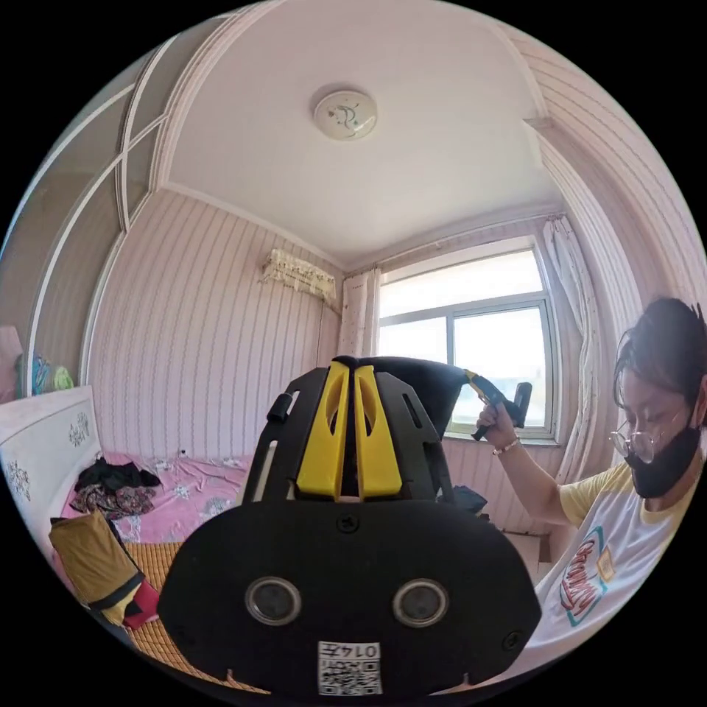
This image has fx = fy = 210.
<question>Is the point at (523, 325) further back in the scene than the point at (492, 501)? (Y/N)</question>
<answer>Y.</answer>
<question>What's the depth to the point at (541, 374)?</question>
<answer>2.01 m.</answer>
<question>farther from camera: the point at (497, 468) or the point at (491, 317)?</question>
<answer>The point at (491, 317).</answer>
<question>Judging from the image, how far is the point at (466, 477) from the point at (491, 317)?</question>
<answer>2.23 m.</answer>
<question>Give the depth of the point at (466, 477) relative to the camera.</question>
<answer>2.21 m.</answer>
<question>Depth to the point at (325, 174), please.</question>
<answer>1.90 m.</answer>
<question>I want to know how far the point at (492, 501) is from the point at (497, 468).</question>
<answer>0.44 m.</answer>
